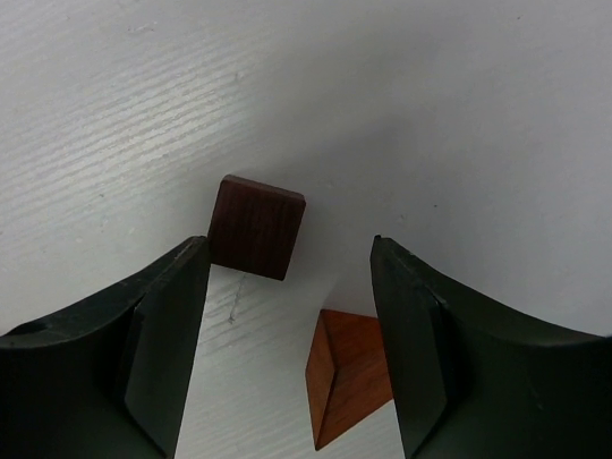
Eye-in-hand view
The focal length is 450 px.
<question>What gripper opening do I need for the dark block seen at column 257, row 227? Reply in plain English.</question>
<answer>Side to side, the width of the dark block seen at column 257, row 227 is about 2.9 centimeters.</answer>
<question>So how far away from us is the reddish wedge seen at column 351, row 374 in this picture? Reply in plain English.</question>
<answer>The z-distance from the camera to the reddish wedge seen at column 351, row 374 is 14.1 centimeters.</answer>
